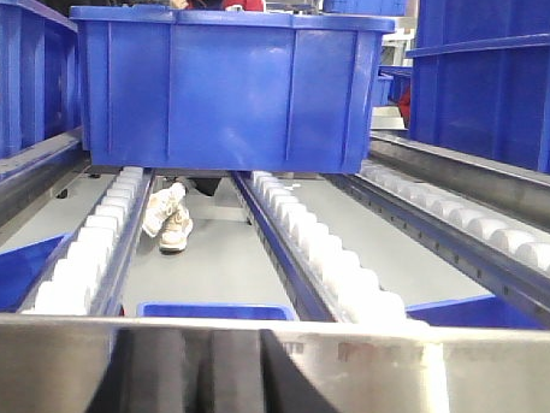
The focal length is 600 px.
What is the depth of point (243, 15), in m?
0.64
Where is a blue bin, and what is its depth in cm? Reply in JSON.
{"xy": [208, 89], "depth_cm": 66.7}
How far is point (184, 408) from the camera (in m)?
0.09
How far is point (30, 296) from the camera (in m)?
0.29
